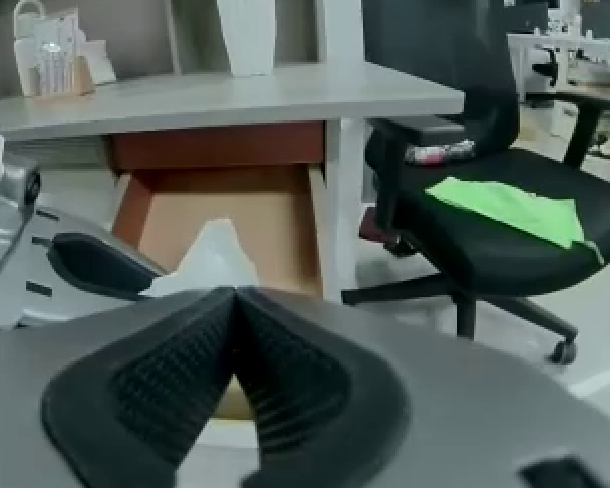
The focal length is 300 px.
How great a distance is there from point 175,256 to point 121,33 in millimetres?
553

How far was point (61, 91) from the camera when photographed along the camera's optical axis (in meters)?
0.320

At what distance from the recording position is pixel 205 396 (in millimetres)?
100

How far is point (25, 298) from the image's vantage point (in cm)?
9.5

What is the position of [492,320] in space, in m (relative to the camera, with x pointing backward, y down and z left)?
(-0.924, 0.255, -0.567)

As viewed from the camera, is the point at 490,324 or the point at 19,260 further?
the point at 490,324

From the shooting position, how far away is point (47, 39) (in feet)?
0.920

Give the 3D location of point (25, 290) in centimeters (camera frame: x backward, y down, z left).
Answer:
(-9.7, 2.8, 11.1)

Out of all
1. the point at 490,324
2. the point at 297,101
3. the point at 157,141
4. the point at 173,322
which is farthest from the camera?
the point at 490,324

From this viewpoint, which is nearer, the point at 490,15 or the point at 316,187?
the point at 316,187

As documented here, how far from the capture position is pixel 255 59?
321 millimetres

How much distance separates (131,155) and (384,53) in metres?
0.761

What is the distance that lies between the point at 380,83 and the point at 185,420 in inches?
10.49

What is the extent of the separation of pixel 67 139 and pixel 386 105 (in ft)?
0.936

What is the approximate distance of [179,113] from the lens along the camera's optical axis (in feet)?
0.587

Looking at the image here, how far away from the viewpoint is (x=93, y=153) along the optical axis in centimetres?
23.1

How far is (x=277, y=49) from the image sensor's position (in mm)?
519

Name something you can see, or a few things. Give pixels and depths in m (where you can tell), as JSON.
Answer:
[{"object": "drawer", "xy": [231, 215]}, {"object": "tissue", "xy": [209, 256], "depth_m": 0.181}, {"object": "green cloth", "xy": [498, 207], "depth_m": 0.563}]
